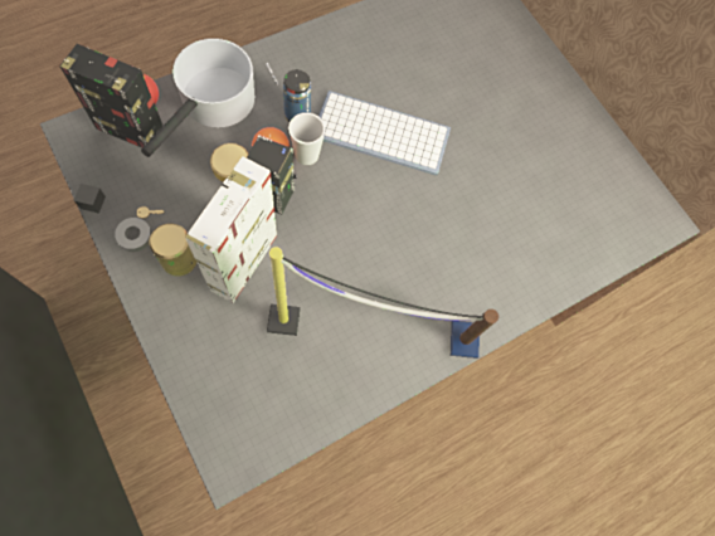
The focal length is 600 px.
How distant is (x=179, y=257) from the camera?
114.9cm

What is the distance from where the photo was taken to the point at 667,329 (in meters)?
2.217

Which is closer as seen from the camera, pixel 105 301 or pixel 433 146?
pixel 433 146

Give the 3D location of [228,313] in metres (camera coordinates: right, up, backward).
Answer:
(-0.263, -0.094, -1.220)

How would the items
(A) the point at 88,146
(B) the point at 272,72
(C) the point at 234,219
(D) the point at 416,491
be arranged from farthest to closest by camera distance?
(D) the point at 416,491 → (B) the point at 272,72 → (A) the point at 88,146 → (C) the point at 234,219

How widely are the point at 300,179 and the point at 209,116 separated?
0.794 feet

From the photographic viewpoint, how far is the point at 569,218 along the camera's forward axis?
1363 millimetres

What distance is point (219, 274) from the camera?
1068 mm

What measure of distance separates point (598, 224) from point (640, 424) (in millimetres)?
1062

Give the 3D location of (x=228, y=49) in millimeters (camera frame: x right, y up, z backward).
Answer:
(-292, 495, -1354)

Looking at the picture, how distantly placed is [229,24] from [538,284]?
1.861 m

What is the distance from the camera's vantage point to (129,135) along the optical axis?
1.294 m

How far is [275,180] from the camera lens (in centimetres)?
116.2

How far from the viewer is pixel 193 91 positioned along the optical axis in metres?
1.387

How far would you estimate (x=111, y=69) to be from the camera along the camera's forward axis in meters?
1.141

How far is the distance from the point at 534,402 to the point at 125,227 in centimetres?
148.8

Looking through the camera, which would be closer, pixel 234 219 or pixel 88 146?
pixel 234 219
